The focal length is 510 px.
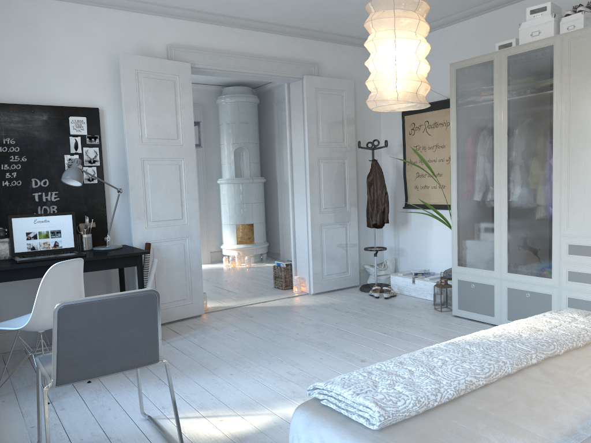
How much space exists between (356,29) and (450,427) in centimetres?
483

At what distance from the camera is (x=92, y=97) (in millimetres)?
4271

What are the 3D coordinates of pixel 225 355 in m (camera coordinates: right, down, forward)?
(-0.51, 0.90, 3.71)

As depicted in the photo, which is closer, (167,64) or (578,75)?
(578,75)

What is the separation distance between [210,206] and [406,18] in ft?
19.9

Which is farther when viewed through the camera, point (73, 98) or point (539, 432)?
point (73, 98)

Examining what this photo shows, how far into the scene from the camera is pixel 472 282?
14.2 ft

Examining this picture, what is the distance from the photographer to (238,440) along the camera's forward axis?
2.45 meters

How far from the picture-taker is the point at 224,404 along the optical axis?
2874 mm

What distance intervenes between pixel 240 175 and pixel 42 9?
422cm

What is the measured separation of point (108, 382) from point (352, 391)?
89.3 inches

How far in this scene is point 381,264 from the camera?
6.04m

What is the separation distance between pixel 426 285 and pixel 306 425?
12.7ft

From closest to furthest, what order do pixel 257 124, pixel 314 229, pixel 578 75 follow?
pixel 578 75 → pixel 314 229 → pixel 257 124

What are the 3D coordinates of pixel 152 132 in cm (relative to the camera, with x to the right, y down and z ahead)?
(-124, -85, 443)

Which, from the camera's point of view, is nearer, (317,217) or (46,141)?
(46,141)

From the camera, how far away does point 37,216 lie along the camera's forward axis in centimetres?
374

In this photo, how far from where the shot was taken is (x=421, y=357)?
177cm

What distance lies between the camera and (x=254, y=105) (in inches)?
313

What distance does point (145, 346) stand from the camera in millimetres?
2244

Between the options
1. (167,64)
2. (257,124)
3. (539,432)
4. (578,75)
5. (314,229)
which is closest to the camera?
(539,432)

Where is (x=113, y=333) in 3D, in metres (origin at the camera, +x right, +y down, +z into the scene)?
(-0.76, 0.43, 2.14)

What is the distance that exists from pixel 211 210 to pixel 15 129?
4.41 m
